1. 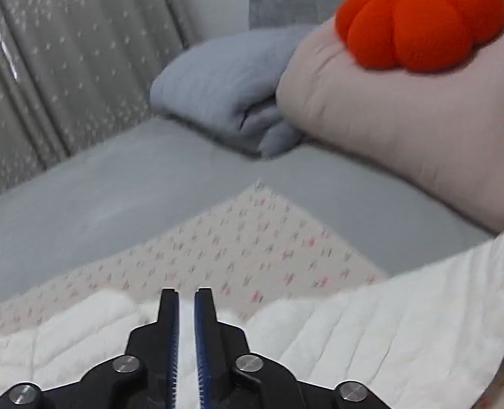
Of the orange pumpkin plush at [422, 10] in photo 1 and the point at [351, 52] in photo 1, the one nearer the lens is the orange pumpkin plush at [422, 10] in photo 1.
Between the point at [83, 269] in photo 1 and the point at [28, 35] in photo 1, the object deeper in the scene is the point at [28, 35] in photo 1.
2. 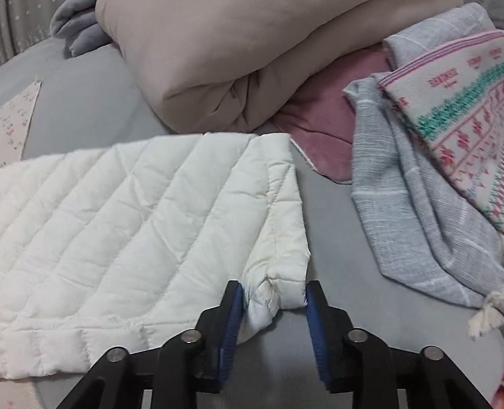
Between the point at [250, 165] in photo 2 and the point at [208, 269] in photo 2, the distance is 0.075 m.
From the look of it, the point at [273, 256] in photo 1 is 0.435 m from the camera.
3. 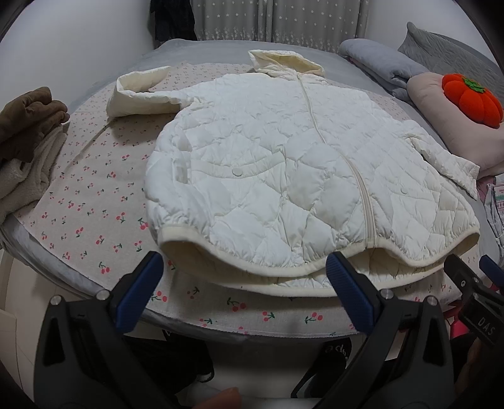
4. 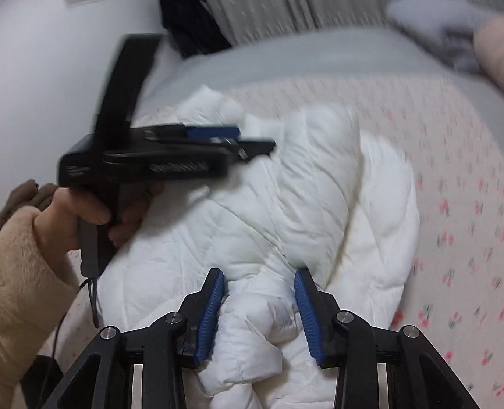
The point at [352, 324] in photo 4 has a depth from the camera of 0.068 m.
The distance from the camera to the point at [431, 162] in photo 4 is 0.200 m.
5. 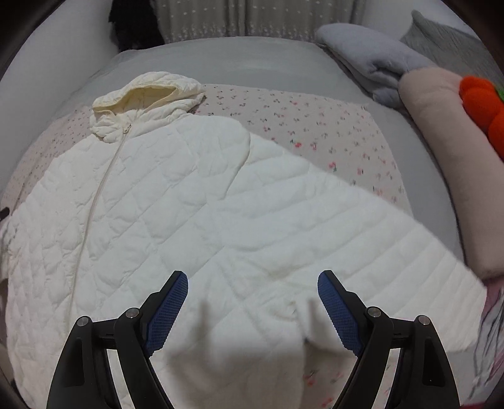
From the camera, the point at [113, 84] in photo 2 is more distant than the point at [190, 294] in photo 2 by 0.151 m.
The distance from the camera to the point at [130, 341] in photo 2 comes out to 0.097 m.
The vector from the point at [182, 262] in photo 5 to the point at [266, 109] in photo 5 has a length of 0.284 m.
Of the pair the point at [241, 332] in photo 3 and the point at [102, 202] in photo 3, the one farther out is the point at [102, 202] in photo 3.
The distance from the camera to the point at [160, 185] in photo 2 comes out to 0.156 m.
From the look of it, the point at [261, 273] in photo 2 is 0.123 m from the camera.
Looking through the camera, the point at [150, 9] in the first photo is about 1.989 m away.
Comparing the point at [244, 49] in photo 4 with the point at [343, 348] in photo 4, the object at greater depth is the point at [244, 49] in photo 4.
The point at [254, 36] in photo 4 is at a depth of 1.845 m.
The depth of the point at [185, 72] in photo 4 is 1.063 m.
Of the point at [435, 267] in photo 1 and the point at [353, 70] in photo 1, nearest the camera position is the point at [435, 267] in photo 1.
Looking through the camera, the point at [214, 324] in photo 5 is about 0.128 m away.
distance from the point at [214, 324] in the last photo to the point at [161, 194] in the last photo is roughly 0.132 m
